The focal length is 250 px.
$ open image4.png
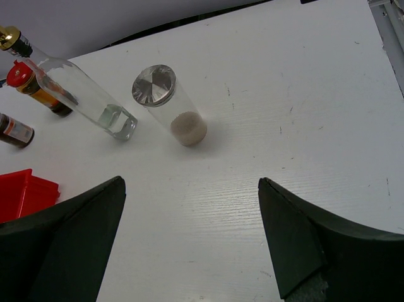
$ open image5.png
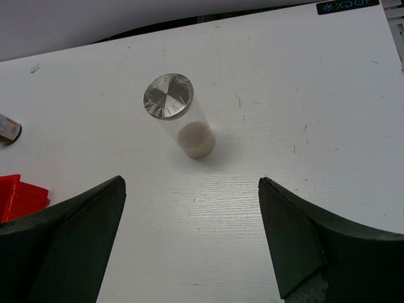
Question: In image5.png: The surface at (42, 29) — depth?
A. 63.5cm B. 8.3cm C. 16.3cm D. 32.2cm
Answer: A

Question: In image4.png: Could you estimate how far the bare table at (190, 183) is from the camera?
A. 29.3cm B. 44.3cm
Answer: B

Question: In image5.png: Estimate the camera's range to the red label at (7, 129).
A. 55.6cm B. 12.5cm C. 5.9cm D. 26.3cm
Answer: A

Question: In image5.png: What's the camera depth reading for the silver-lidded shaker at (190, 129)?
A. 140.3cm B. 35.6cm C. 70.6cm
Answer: B

